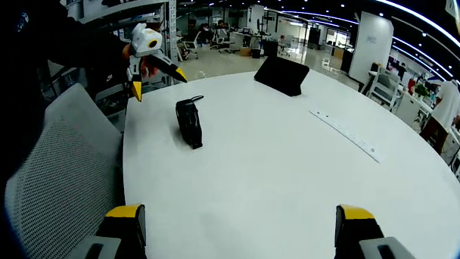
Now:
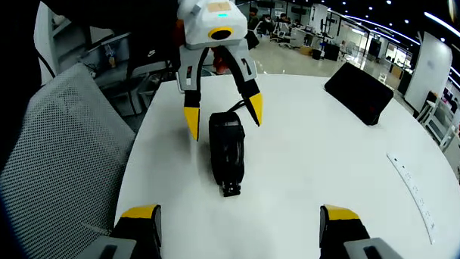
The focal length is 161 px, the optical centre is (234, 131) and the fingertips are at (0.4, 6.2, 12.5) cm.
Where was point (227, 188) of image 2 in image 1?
[194, 143]
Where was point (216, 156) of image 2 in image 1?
[184, 123]
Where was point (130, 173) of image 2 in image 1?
[127, 162]
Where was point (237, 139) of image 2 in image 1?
[194, 111]
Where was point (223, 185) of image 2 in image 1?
[191, 142]
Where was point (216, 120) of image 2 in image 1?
[180, 104]
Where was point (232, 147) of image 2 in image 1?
[191, 114]
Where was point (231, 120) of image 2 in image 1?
[188, 102]
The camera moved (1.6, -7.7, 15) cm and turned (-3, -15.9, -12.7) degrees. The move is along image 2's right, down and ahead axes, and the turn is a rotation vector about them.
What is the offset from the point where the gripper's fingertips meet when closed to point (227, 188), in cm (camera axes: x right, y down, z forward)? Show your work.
In image 1: (194, 143)
Lens distortion: small
With the camera's turn undone = (194, 143) rotated by (3, 15.9, 12.7) degrees = (238, 130)
Shift in y = 130 − 188 = -58 px
Pixels from centre = 130 − 131 = -1 px
Depth = (focal length × move down − pixels from centre × move ahead) / shift = (161 × (-7.7) − (-1) × 15) / (-58) = (-1239.7 − (-15)) / (-58) = -1224.7 / (-58) = 21.1 cm
Right of the camera ≈ -1.0 cm
Down from the camera ≈ 7.7 cm
From the fingertips = (right, down, depth) − fingertips = (-1.0, 7.7, 21.1) − (0.4, 6.2, 12.5) = (-1.4, 1.5, 8.6) cm
Between the fingers? no
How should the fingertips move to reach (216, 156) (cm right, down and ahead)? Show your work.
In image 1: (184, 123)
Lens distortion: small
With the camera's turn undone = (184, 123) rotated by (3, 15.9, 12.7) degrees = (233, 109)
Shift in y = 109 − 156 = -47 px
Pixels from centre = 109 − 131 = -22 px
Depth = (focal length × move down − pixels from centre × move ahead) / shift = (161 × (-7.7) − (-22) × 15) / (-47) = (-1239.7 − (-330)) / (-47) = -909.7 / (-47) = 19.4 cm
Right of the camera = (x − centre x) × depth / focal length = (216 − 234) × 19.4 / 161 = -2.2 cm
Down from the camera = (y − centre y) × depth / focal length = (156 − 131) × 19.4 / 161 = 3.0 cm
From the fingertips = (right, down, depth) − fingertips = (-2.2, 3.0, 19.4) − (0.4, 6.2, 12.5) = (-2.6, -3.2, 6.9) cm
Between the fingers? no
